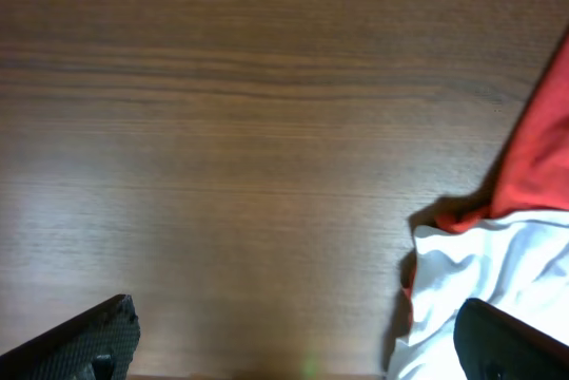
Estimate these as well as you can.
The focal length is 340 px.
Question: How far are the tips of the gripper jaws from the cloth near (544, 262), in metres? Format: JSON
Answer: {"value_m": 0.242}

